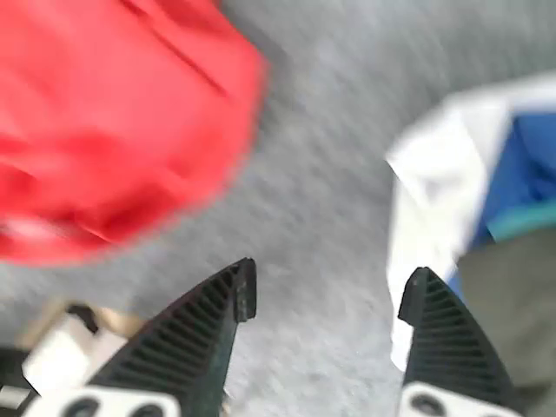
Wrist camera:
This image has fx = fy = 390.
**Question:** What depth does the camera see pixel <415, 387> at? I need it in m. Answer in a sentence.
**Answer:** Pixel <415, 387> sits about 0.077 m away.

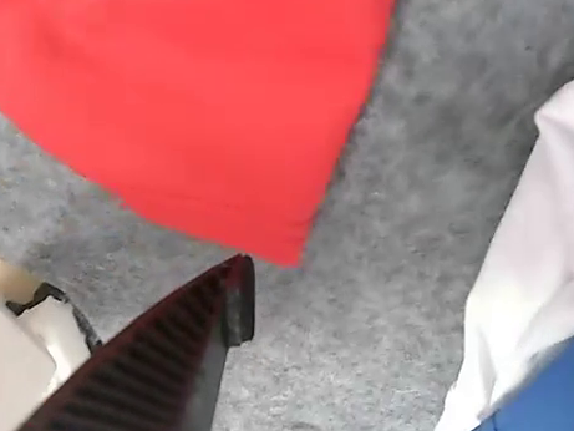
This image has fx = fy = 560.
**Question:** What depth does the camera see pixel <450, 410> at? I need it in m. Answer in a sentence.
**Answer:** Pixel <450, 410> sits about 0.209 m away.

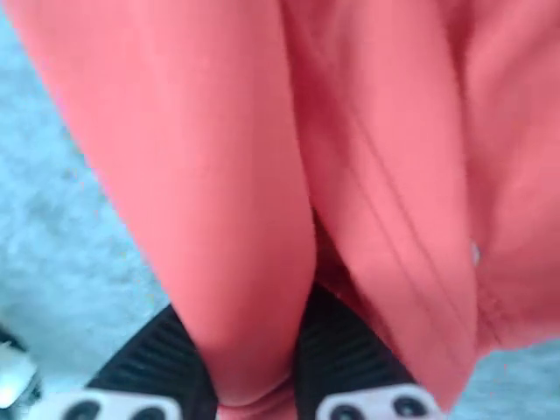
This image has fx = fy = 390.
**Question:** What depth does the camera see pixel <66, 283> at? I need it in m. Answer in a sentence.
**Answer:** Pixel <66, 283> sits about 0.176 m away.

